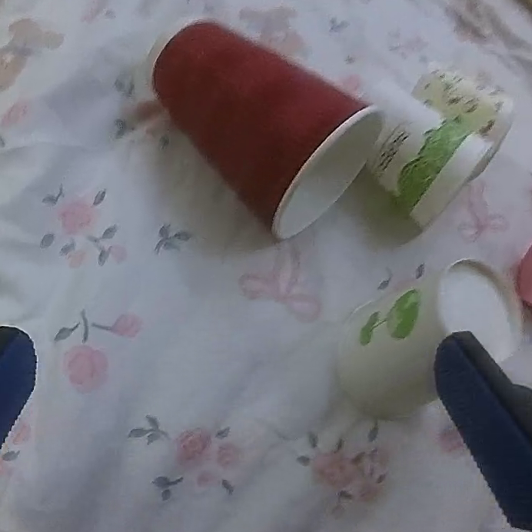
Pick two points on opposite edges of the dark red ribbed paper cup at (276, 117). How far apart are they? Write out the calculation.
Real span ≈ 13.6 cm
Opposite edges: (193, 24), (343, 192)
Span in pixels = sqrt((343 - 193)^2 + (192 - 24)^2) = 225 px
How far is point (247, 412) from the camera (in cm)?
21.6
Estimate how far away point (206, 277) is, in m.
0.248
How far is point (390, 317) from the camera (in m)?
0.213
